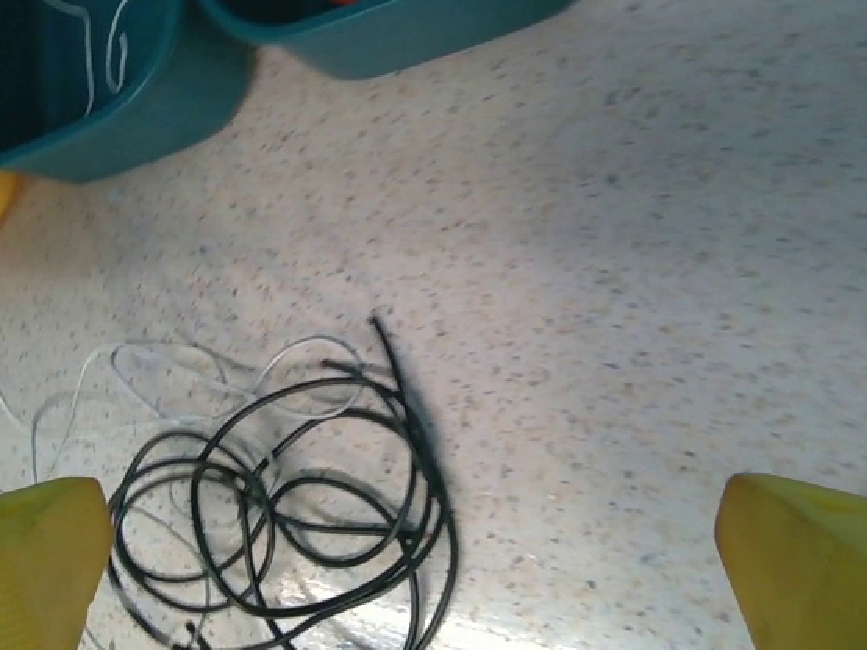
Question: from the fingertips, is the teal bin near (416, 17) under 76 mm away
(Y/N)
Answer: N

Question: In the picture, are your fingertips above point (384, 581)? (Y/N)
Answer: Y

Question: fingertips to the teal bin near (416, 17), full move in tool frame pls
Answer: right 3 mm, up 61 mm, forward 162 mm

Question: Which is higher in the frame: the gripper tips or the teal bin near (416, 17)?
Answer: the teal bin near (416, 17)

